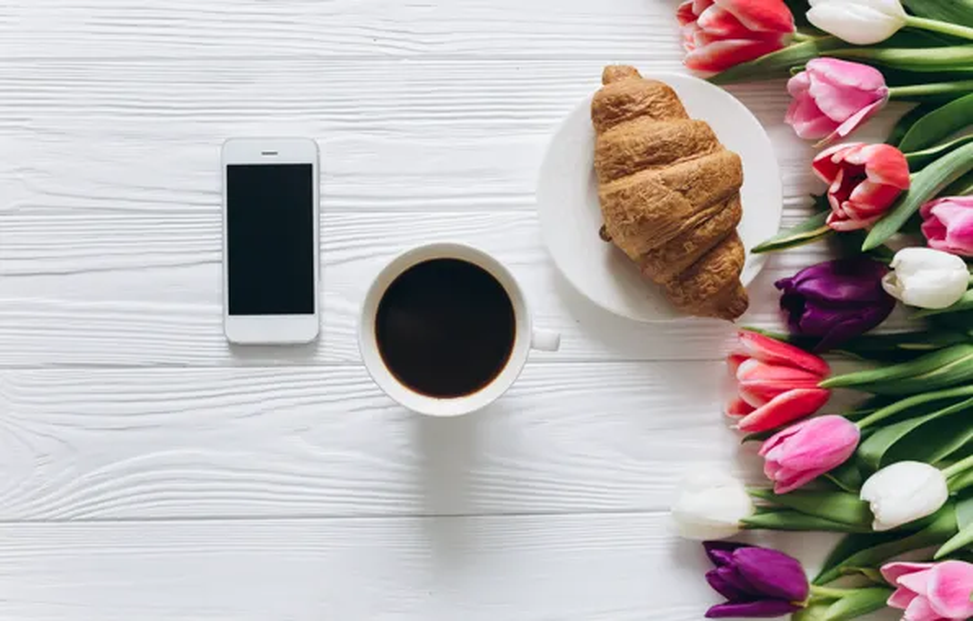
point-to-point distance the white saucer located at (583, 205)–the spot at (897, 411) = 0.224 meters
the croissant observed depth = 0.829 meters
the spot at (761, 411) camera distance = 0.863 meters
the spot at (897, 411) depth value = 0.871 meters
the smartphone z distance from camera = 0.892 meters
